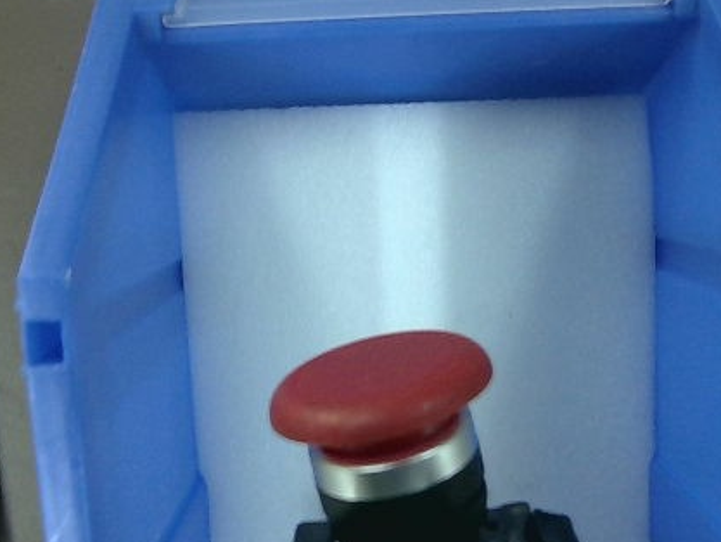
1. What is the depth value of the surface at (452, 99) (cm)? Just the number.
29.7
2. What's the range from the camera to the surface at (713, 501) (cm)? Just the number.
26.4
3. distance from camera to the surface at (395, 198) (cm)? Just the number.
30.3
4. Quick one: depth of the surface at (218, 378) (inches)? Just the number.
12.2
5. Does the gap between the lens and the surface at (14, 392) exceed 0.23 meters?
Yes.
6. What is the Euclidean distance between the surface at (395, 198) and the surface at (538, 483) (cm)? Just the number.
12.7
